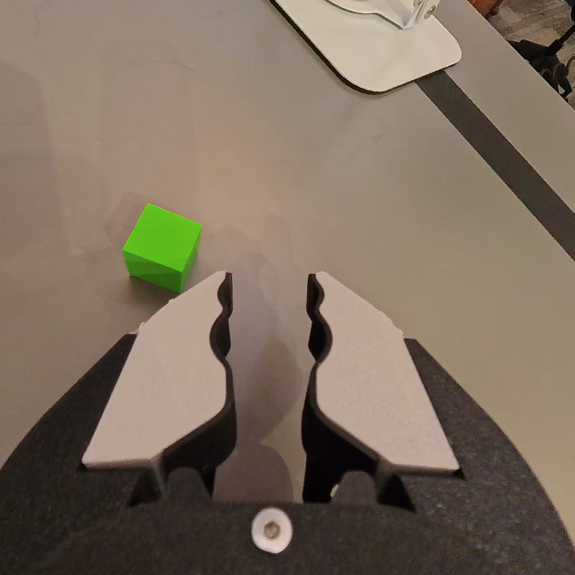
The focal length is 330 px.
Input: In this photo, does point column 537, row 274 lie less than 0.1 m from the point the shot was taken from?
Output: no
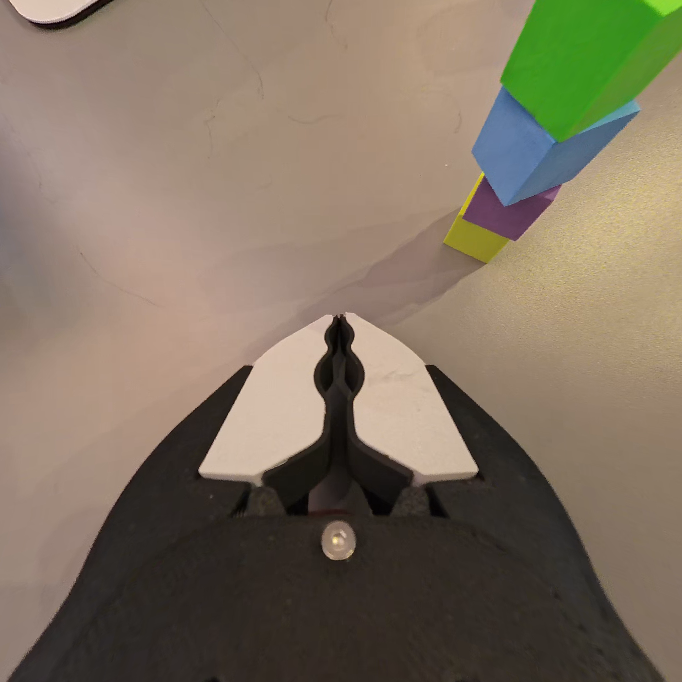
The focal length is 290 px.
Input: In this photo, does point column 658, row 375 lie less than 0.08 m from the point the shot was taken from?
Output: no
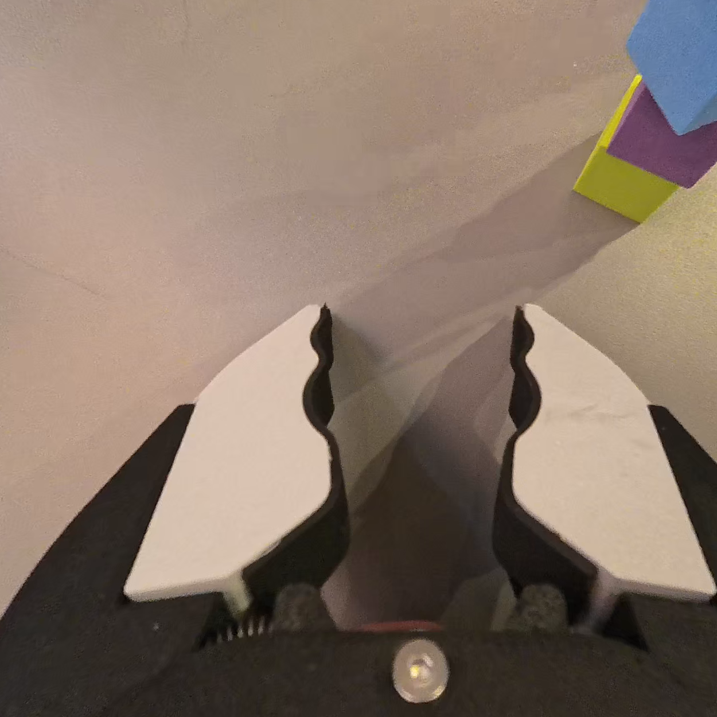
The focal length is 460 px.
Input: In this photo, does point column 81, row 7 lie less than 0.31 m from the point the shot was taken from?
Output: yes
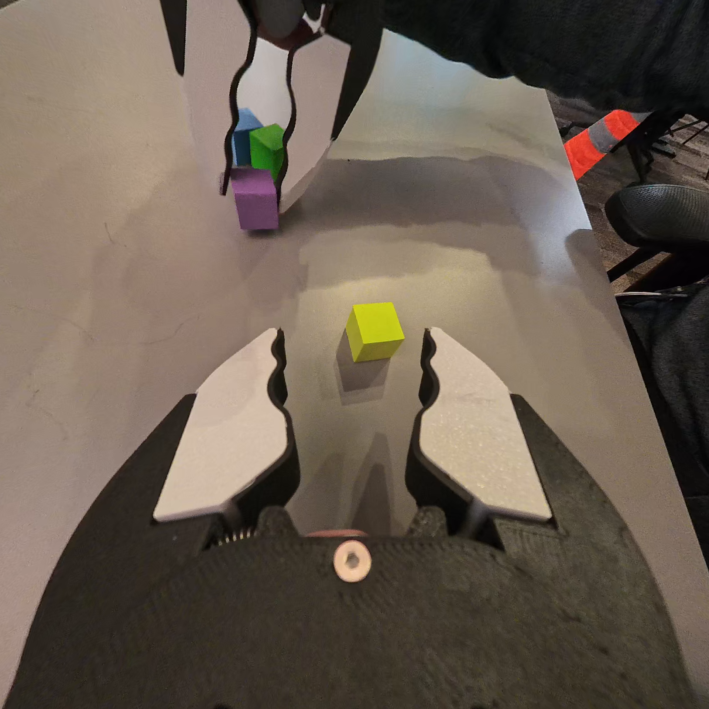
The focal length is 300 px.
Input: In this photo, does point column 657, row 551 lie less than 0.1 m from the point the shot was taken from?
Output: no
